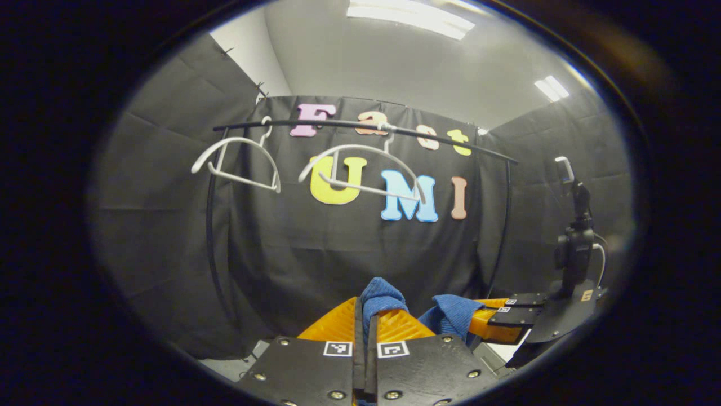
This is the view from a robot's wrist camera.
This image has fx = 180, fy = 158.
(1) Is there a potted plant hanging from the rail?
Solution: No, there is no potted plant hanging from the rail.
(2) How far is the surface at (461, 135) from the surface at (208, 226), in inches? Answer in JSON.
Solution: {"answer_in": 64.4}
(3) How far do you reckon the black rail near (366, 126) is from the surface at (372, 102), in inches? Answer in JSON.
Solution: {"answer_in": 39.2}
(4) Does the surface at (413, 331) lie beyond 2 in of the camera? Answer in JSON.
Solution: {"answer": true}
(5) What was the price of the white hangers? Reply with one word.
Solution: Unknown
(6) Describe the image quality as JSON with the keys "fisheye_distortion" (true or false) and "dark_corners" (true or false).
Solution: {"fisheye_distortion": true, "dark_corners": true}
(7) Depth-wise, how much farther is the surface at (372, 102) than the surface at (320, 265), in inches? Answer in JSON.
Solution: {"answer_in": 9.4}
